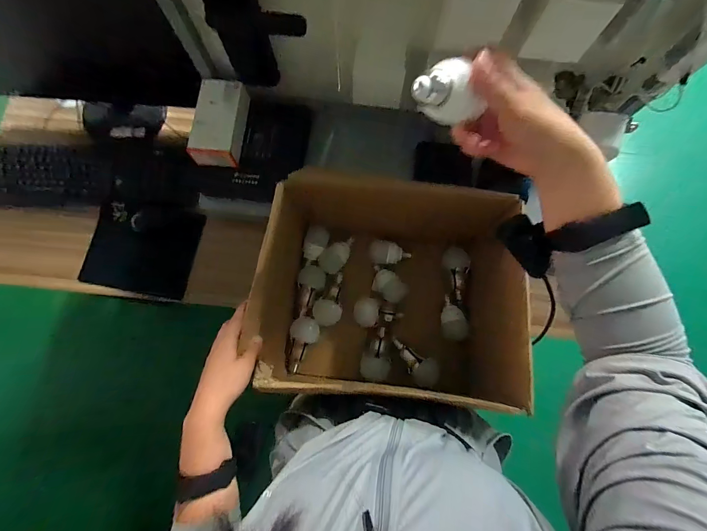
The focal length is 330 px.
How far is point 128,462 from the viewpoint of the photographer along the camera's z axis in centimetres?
174.0

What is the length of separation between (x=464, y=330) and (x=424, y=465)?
419 millimetres

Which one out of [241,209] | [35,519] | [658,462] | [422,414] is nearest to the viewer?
[658,462]

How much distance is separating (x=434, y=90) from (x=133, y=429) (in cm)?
225.2

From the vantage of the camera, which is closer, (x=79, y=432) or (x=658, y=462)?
(x=658, y=462)

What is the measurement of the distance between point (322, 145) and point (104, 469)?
2.029m

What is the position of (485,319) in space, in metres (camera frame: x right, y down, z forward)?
(0.227, 0.093, 0.561)

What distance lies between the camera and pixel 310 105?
68.6 cm

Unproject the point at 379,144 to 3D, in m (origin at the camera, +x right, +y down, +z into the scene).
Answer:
(0.057, -0.269, 0.729)

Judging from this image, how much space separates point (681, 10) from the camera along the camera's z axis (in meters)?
0.429

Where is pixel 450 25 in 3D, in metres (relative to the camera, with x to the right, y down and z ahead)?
(0.137, -0.337, 0.458)

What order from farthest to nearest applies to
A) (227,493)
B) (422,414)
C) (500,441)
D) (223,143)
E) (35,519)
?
(35,519) → (223,143) → (500,441) → (422,414) → (227,493)

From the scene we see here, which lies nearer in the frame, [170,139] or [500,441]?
[500,441]

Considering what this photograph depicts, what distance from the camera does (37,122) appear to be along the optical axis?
0.808m

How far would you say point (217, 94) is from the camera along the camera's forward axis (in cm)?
61.3

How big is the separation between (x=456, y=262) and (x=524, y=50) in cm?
36.8

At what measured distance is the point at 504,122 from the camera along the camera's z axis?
287 mm

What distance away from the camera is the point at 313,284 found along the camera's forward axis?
660 mm

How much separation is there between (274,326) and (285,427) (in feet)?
0.517

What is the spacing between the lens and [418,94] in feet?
0.836

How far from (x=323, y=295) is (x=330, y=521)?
1.471 feet

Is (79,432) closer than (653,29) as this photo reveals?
No

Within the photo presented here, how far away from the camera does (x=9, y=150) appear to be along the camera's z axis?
74.2 cm
